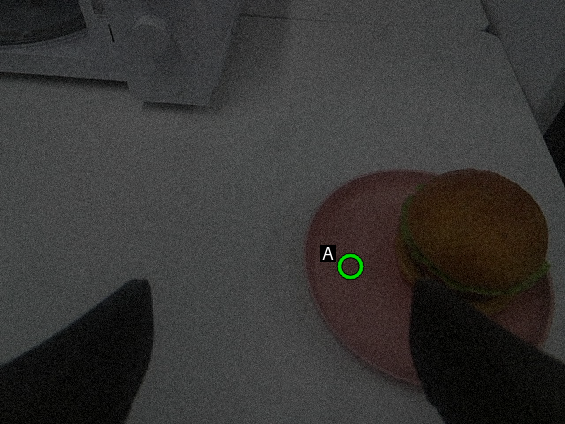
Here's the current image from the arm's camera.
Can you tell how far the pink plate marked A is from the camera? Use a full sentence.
From where the picture was taken, the pink plate marked A is about 0.391 meters away.
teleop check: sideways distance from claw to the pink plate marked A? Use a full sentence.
Lining my fingers up with the pink plate marked A takes a sideways move of 0.065 meters to the right.
